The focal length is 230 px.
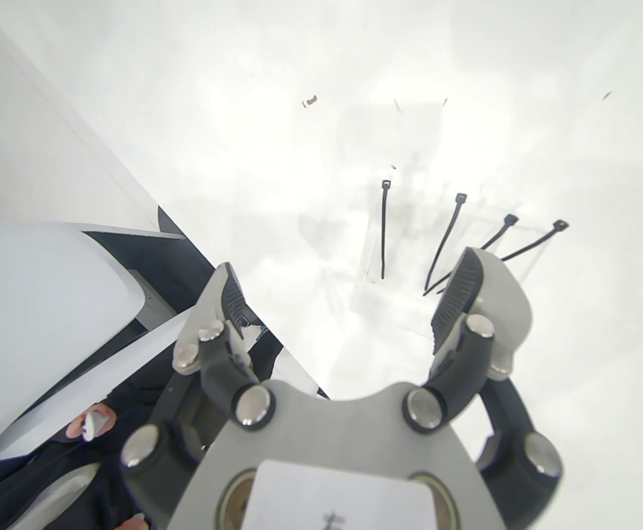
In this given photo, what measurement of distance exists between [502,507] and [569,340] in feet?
0.58

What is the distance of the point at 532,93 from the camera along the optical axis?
0.12m

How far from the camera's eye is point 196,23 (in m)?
0.16

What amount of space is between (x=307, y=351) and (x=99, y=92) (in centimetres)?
33.4

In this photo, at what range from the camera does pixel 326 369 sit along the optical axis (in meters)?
0.26

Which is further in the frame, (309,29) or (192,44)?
(192,44)

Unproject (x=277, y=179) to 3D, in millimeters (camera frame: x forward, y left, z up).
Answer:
(190, 54, 58)

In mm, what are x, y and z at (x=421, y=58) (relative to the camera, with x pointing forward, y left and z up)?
(130, -47, 110)

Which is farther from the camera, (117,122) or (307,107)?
(117,122)

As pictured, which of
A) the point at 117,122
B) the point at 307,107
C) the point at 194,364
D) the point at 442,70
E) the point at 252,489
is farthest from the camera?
the point at 117,122

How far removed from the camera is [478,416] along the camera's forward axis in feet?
0.71

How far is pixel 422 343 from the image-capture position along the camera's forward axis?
208 millimetres

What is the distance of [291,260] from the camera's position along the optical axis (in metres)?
0.22

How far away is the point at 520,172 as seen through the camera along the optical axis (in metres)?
0.14

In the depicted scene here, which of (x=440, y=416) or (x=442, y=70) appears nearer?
(x=440, y=416)

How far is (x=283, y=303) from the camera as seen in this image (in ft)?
0.81

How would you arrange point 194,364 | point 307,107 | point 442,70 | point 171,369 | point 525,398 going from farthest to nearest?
1. point 171,369
2. point 525,398
3. point 307,107
4. point 442,70
5. point 194,364

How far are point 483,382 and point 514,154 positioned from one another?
135 mm

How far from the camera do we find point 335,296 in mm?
219

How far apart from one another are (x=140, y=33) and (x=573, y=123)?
0.31 metres

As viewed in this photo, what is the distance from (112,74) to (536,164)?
0.34 m

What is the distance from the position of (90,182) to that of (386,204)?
1.81 metres

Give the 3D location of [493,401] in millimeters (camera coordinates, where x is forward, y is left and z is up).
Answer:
(70, -48, -48)
